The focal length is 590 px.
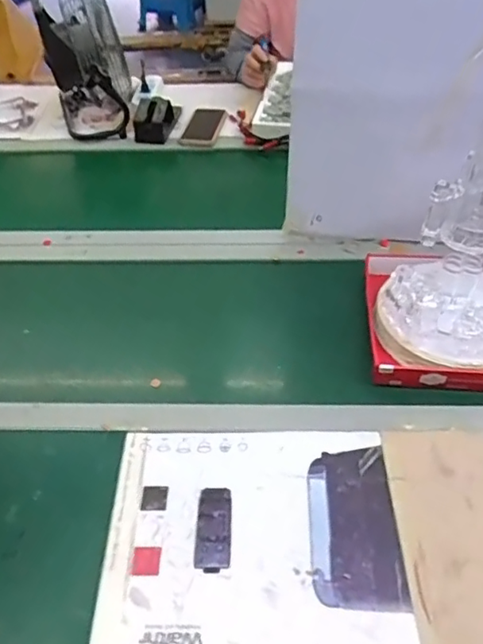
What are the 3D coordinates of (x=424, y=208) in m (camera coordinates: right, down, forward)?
(0.290, -0.180, 0.926)

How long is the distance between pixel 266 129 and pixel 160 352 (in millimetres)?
518

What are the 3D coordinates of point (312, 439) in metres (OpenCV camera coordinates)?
(0.088, 0.145, 0.739)

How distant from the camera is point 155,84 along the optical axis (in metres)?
1.49

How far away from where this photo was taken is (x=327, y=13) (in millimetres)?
1011

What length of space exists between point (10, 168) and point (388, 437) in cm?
104.2

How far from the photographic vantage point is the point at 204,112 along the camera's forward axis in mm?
1377

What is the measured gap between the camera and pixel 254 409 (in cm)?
76.1

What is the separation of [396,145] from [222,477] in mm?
526

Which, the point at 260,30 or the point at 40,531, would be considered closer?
the point at 40,531

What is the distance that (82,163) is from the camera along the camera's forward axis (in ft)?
4.24

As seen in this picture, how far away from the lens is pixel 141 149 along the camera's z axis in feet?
4.05

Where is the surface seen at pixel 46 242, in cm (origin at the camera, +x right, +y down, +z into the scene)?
(-34.4, -14.0, 103.0)

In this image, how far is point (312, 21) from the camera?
3.479ft

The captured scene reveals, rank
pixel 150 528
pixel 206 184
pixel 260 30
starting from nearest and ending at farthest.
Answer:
pixel 150 528 < pixel 206 184 < pixel 260 30

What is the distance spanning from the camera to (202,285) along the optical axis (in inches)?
40.16

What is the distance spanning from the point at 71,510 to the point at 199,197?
0.74 meters

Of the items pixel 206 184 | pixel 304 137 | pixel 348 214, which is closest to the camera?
pixel 304 137

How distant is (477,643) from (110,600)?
366mm

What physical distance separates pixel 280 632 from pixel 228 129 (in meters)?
1.05

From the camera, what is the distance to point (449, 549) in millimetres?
644

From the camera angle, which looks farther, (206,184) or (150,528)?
(206,184)
